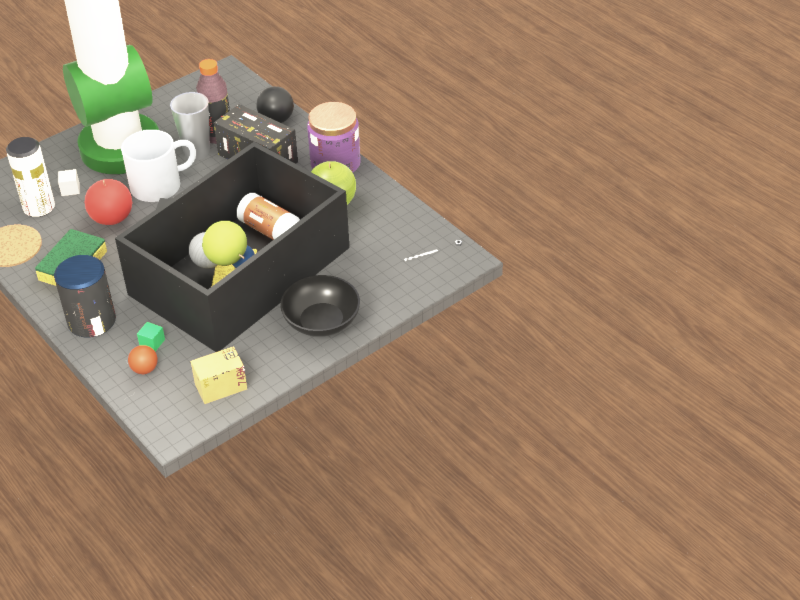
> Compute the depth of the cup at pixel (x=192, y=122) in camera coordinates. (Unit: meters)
Its depth is about 2.28 meters.
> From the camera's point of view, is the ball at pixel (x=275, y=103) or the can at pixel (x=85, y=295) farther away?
My answer is the ball.
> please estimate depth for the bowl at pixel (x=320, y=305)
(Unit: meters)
I'd estimate 2.08 meters.
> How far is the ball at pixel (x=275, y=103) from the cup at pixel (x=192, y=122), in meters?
Roughly 0.17 meters.
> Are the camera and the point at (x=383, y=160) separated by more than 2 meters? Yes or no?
yes
